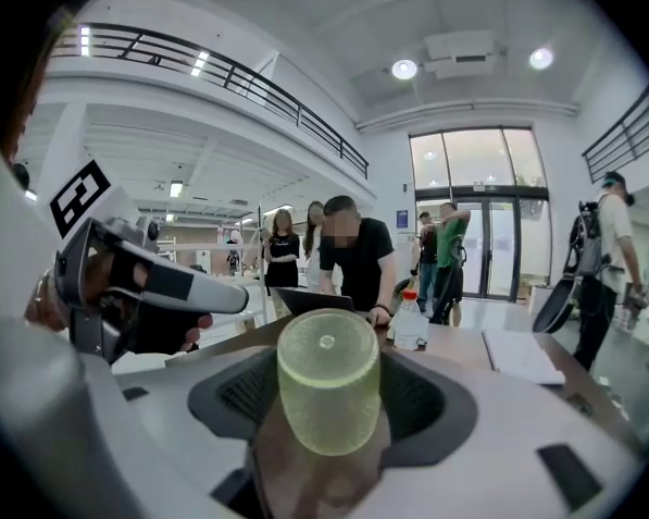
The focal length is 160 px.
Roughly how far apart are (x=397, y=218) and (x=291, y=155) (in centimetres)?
279.7

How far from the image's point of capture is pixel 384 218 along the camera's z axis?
12.747 feet

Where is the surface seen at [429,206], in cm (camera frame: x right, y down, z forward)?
(253.3, -131.5, 345.0)

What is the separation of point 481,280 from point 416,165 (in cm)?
317.1

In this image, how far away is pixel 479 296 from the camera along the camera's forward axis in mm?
2765

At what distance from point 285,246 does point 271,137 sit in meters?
1.408

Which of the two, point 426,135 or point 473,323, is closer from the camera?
point 473,323

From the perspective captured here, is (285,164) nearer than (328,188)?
Yes

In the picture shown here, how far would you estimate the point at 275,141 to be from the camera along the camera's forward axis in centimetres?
180.6

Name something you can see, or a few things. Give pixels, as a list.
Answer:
- yellowish cup (327, 388)

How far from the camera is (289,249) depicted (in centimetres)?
173.8

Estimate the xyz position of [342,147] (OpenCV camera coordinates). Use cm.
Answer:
(38.7, -247.3, 322.0)

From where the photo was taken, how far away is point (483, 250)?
274.2 cm

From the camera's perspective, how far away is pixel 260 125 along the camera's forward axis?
5.286ft

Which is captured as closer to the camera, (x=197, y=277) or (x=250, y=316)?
(x=197, y=277)

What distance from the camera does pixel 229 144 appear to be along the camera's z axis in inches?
62.50

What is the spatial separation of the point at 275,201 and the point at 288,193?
453 mm

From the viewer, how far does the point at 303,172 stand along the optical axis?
96.42 inches
